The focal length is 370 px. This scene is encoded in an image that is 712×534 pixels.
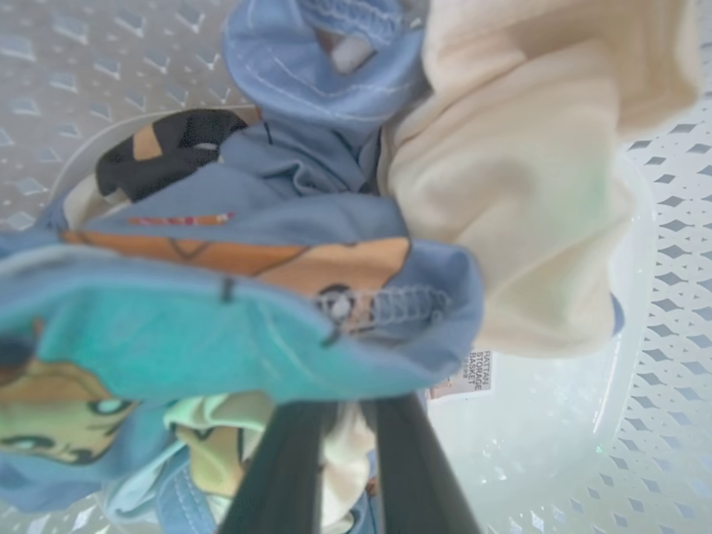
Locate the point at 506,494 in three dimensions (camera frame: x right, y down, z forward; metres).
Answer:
(0.076, 0.116, 0.184)

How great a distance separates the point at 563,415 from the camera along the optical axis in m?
0.18

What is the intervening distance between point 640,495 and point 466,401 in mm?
89

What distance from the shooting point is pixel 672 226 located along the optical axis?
0.14 m

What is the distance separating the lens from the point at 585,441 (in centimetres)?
18.3

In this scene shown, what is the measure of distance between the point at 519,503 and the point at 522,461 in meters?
0.02

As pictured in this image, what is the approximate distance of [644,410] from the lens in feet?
0.54

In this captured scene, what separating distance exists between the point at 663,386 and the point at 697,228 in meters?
0.07

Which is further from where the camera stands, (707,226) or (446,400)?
(446,400)

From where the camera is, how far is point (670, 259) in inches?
5.65

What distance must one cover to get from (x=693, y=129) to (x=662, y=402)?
117mm

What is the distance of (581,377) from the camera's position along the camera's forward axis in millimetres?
176

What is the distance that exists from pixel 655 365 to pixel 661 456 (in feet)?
0.14

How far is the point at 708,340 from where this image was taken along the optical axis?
0.14 m

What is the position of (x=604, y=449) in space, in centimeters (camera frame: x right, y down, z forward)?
(12.4, 9.1, 17.8)

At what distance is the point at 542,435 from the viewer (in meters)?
0.18

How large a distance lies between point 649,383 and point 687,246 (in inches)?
2.56

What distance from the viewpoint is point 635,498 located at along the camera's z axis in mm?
162

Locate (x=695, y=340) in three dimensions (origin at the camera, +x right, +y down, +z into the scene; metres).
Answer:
(0.137, 0.030, 0.141)
